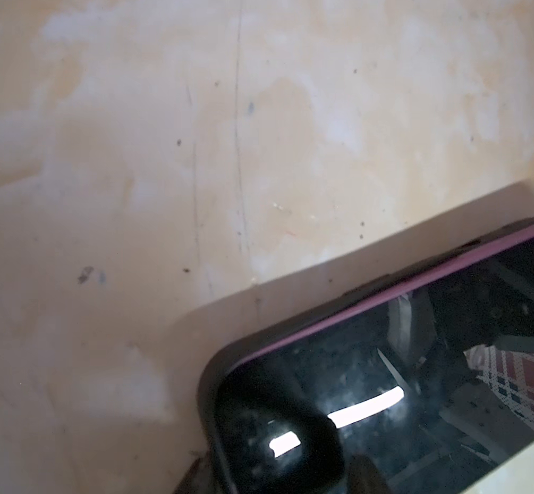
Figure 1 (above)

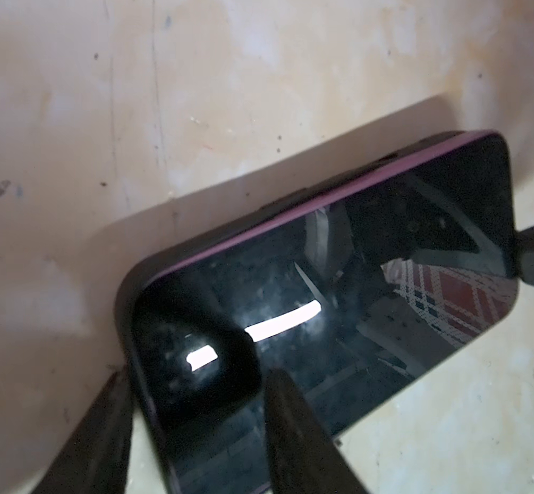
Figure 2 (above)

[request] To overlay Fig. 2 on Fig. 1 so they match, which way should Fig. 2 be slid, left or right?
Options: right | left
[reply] right
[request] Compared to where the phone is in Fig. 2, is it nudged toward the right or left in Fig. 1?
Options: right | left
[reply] right
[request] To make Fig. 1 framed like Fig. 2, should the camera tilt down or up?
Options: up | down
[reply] down
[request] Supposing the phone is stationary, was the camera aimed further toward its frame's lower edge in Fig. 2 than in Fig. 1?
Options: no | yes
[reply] yes
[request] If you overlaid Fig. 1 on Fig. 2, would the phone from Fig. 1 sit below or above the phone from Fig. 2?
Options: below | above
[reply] below
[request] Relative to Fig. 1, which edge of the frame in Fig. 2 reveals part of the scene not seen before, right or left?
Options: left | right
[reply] right
